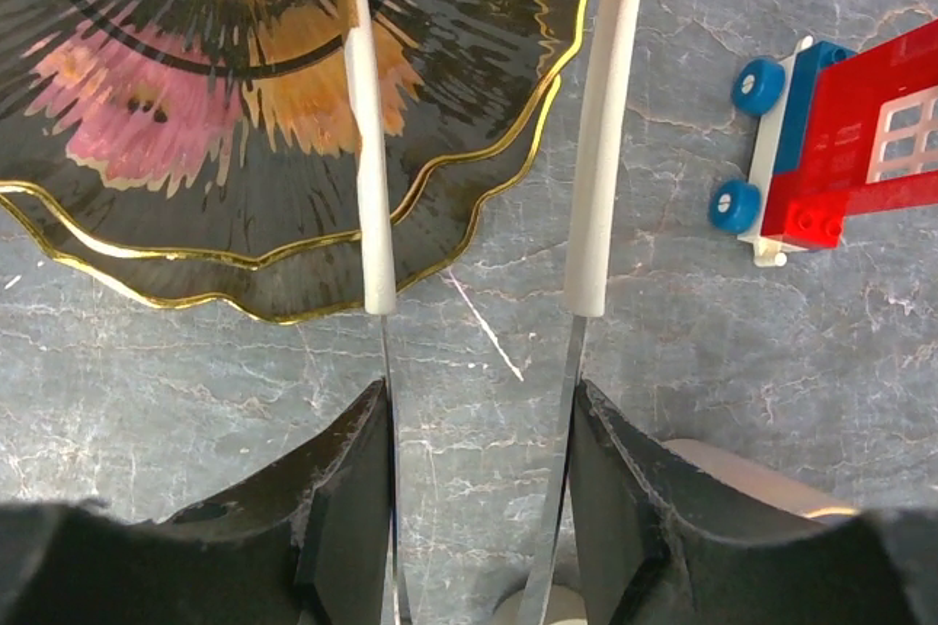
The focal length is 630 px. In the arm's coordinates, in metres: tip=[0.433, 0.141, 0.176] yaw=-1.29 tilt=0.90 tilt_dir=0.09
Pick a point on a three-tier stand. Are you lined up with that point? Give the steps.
Three-tier stand: at (170, 284)
Going straight down, the gripper lands at: (408, 351)
Gap right in the image ≈ -0.098 m
Gap up in the image ≈ 0.030 m
Image right, in the arm's axes = (cos(yaw), sin(yaw)) = (cos(-1.29), sin(-1.29)) = (0.277, -0.961)
Image up, in the arm's axes = (-sin(yaw), cos(yaw)) = (0.961, 0.277)
Move = gap right * image right + gap up * image up = -0.098 * (0.277, -0.961) + 0.030 * (0.961, 0.277) = (0.002, 0.102) m
Goal = tip + move = (0.433, 0.141) + (0.002, 0.102) = (0.435, 0.243) m
Length of the move = sqrt(0.002^2 + 0.102^2) = 0.102 m
Lined up (within 0.02 m)? 0.102 >= 0.02, so no
